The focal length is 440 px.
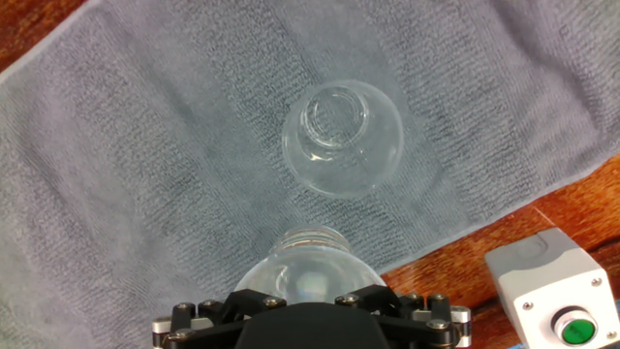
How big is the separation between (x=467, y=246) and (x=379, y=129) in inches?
5.53

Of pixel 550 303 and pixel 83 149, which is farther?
pixel 83 149

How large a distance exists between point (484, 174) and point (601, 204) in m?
0.110

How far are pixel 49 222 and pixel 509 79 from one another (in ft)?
1.347

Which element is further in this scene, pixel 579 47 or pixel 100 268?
pixel 100 268

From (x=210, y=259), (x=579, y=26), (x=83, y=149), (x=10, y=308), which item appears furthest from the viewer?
(x=10, y=308)

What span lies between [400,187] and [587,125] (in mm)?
155

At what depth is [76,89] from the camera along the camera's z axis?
0.355m

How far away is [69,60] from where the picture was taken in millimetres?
347

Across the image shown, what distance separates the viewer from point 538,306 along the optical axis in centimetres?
33.5

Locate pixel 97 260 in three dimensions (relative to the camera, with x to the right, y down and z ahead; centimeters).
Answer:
(-20.1, 7.4, 40.8)

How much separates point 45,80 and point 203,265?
203mm

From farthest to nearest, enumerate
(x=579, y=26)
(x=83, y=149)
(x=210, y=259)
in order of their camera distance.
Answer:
(x=210, y=259)
(x=83, y=149)
(x=579, y=26)

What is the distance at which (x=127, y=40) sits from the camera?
340 mm

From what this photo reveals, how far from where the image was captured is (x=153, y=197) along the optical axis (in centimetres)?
38.3

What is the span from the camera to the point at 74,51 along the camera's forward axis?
34.4 cm

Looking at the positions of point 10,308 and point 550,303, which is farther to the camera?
point 10,308

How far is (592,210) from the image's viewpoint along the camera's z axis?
15.12 inches

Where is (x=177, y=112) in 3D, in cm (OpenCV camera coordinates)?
(-11.1, -5.5, 35.8)

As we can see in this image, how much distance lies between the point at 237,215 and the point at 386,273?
5.86 inches

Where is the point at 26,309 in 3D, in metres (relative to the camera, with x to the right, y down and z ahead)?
(-0.283, 0.127, 0.430)

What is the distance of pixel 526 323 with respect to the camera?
1.115 ft

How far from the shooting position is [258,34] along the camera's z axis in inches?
13.27
